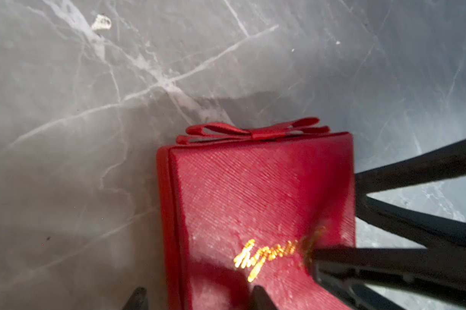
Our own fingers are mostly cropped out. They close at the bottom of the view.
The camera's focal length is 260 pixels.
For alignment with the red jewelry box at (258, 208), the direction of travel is right.
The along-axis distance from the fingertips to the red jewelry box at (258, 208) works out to 15 mm.
